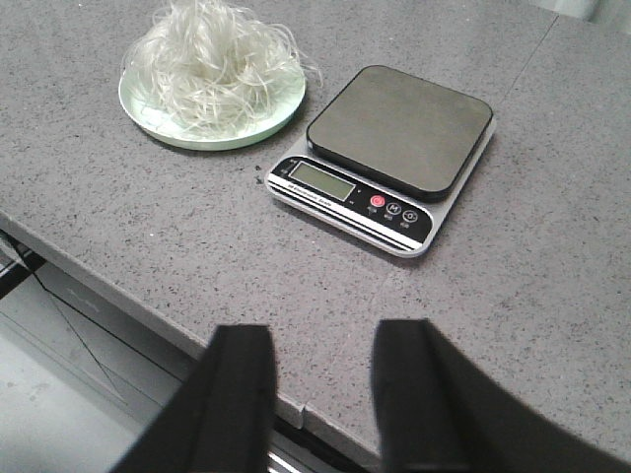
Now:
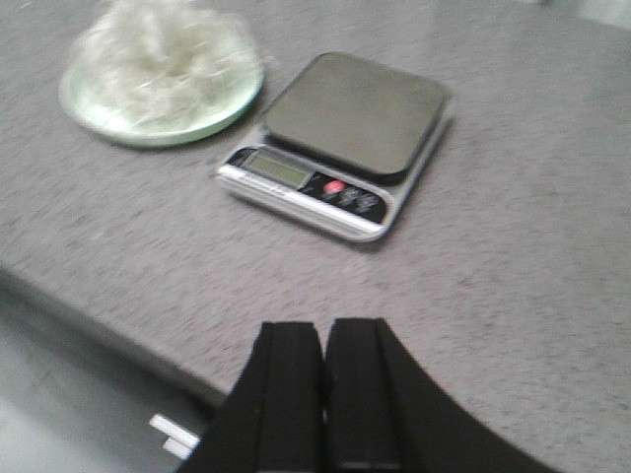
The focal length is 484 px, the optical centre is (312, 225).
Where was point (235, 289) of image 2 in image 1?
[279, 296]
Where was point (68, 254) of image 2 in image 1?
[122, 254]
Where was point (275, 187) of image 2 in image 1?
[319, 198]
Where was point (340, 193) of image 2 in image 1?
[382, 208]
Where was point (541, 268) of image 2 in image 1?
[581, 293]
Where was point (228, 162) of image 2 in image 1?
[273, 170]
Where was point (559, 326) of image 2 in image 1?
[597, 352]
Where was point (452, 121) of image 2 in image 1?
[493, 138]
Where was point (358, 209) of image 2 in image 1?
[399, 225]
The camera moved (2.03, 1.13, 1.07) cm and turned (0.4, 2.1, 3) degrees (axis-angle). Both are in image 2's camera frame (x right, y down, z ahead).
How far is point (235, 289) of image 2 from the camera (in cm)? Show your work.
Match in image 1: (279, 296)
Lens distortion: small
With the camera's turn undone = (279, 296) rotated by (-0.4, -2.1, -3) degrees = (265, 302)
Disparity in x = 265 - 235 = 30 px
Pixels from centre = 265 - 312 = -47 px
Depth = (focal length × move right - pixels from centre × move ahead) / disparity = (484 × 2.03 - (-47) × 1.07) / 30 = (982.52 - (-50.29)) / 30 = 1032.81 / 30 = 34.4 cm
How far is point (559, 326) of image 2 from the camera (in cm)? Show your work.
Match in image 1: (597, 352)
Lens distortion: small
With the camera's turn undone = (597, 352) rotated by (-0.4, -2.1, -3) degrees = (580, 339)
Disparity in x = 580 - 559 = 21 px
Pixels from centre = 580 - 312 = 268 px
Depth = (focal length × move right - pixels from centre × move ahead) / disparity = (484 × 2.03 - 268 × 1.07) / 21 = (982.52 - 286.76) / 21 = 695.76 / 21 = 33.1 cm
